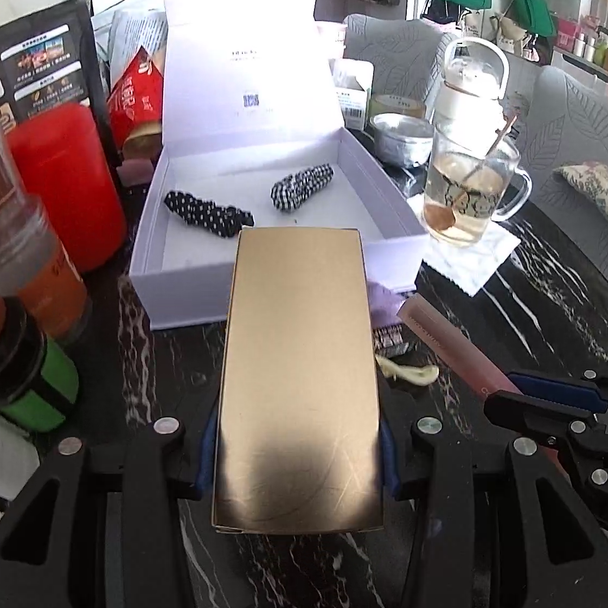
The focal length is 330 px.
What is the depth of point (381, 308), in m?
0.224
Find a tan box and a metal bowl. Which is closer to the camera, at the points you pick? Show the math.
Tan box: pixel (296, 465), depth ≈ 7.6 cm
Metal bowl: pixel (402, 139), depth ≈ 37.5 cm
Depths: 7.6 < 37.5
Closer to the camera: tan box
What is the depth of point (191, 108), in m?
0.356
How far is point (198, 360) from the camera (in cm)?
22.8
